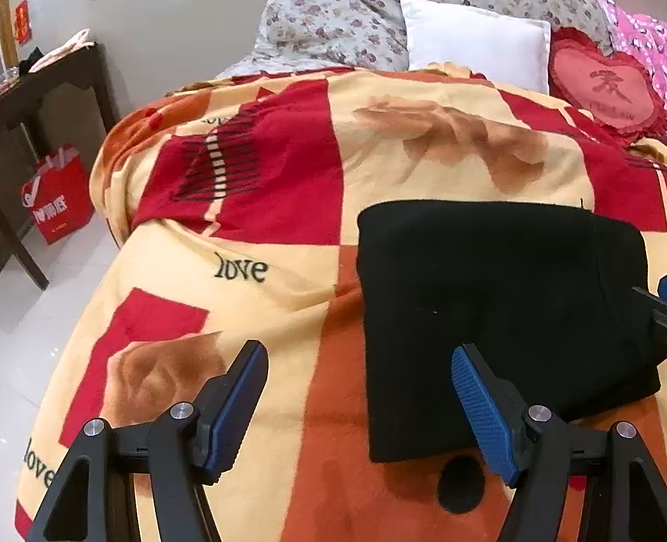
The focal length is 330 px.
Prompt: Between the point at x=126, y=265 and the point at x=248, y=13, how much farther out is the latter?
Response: Approx. 612 mm

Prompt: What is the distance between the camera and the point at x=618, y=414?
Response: Approx. 136 mm

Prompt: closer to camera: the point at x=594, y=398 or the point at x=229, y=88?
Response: The point at x=594, y=398

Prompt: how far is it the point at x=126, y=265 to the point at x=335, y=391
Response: Approx. 225 mm

